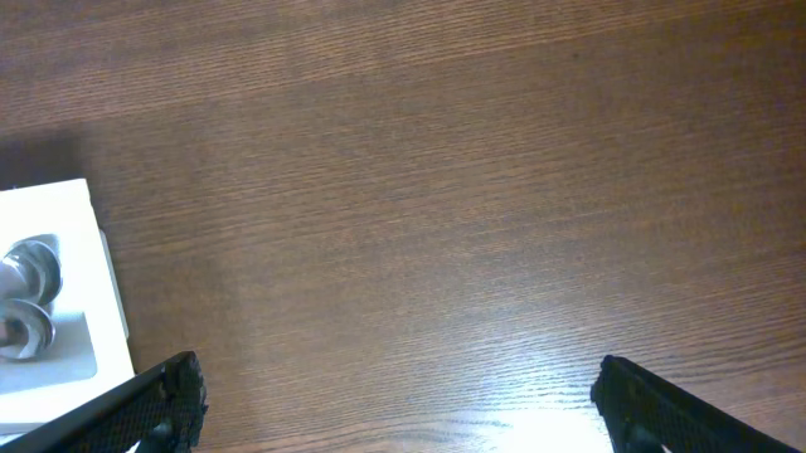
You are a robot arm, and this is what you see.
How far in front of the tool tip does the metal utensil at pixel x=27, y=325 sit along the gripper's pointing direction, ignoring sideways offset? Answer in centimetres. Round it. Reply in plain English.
I'd say 13 centimeters.
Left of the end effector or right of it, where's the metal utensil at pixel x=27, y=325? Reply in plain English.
left
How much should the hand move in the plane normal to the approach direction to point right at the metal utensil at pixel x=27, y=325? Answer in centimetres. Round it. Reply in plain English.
The gripper should go 23 centimeters left and 9 centimeters down.
